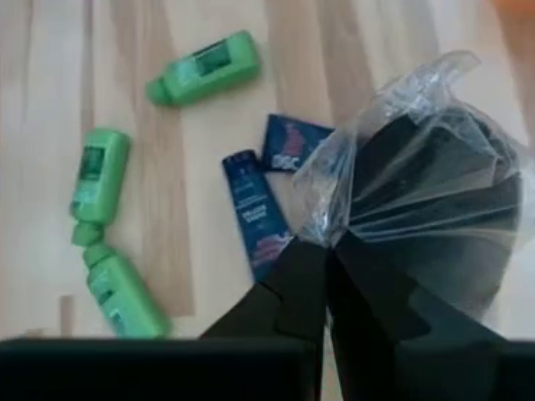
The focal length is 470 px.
How long do you think the green mini bottle at column 224, row 65 is? (in centimetres) -> 9.9 centimeters
Estimate the camera's range to the green mini bottle at column 224, row 65. (in centimetres) -> 37.8 centimeters
To grasp the green mini bottle at column 224, row 65, what opening width is needed? (in centimetres) -> 3.7 centimeters
